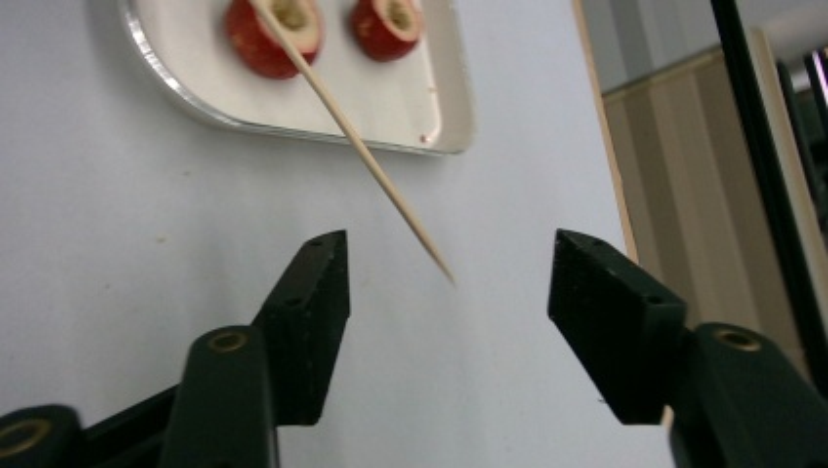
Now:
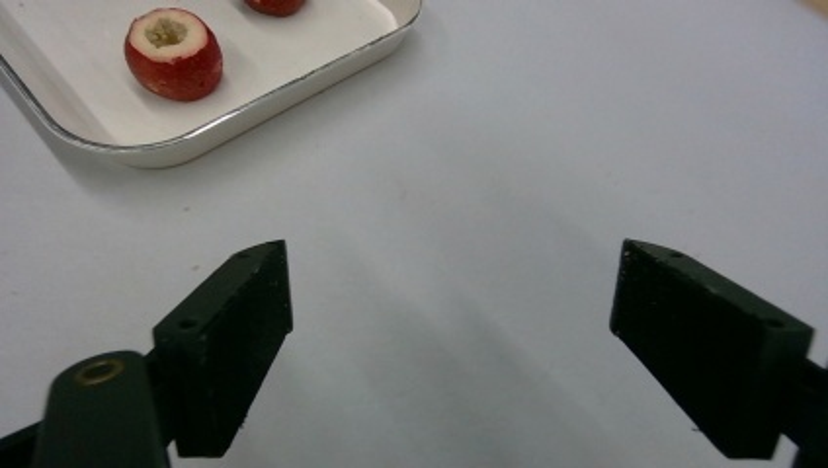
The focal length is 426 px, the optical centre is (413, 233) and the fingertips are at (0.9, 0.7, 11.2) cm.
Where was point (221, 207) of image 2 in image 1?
[217, 193]
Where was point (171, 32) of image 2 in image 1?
[286, 9]
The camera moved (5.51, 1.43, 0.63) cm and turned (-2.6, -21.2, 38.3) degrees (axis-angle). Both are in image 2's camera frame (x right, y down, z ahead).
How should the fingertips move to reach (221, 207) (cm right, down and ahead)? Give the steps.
Match in image 1: (217, 193)
Lens distortion: small
Without the rotation = (217, 193) rotated by (2.6, 21.2, -38.3) degrees = (386, 249)
Disparity in x = 386 - 221 = 165 px
Pixels from centre = 386 - 413 = -27 px
Depth = (focal length * move right - pixels from centre * move ahead) / disparity = (426 * 5.51 - (-27) * 0.63) / 165 = (2347.26 - (-17.01)) / 165 = 2364.27 / 165 = 14.3 cm
Right of the camera = (x - centre x) * depth / focal length = (221 - 413) * 14.3 / 426 = -6.4 cm
Down from the camera = (y - centre y) * depth / focal length = (207 - 233) * 14.3 / 426 = -0.9 cm
Offset = (right, down, depth) - fingertips = (-6.4, -0.9, 14.3) - (0.9, 0.7, 11.2) = (-7.3, -1.6, 3.1) cm
Would the fingertips close on that exact spot? no
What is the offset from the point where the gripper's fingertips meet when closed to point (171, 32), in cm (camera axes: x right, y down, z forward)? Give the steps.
Match in image 1: (286, 9)
Lens distortion: small
Without the rotation = (286, 9) rotated by (2.6, 21.2, -38.3) degrees = (327, 77)
Disparity in x = 327 - 171 = 156 px
Pixels from centre = 327 - 413 = -86 px
Depth = (focal length * move right - pixels from centre * move ahead) / disparity = (426 * 5.51 - (-86) * 0.63) / 156 = (2347.26 - (-54.18)) / 156 = 2401.44 / 156 = 15.4 cm
Right of the camera = (x - centre x) * depth / focal length = (171 - 413) * 15.4 / 426 = -8.7 cm
Down from the camera = (y - centre y) * depth / focal length = (32 - 233) * 15.4 / 426 = -7.3 cm
Offset = (right, down, depth) - fingertips = (-8.7, -7.3, 15.4) - (0.9, 0.7, 11.2) = (-9.6, -8.0, 4.2) cm
Would the fingertips close on that exact spot? no
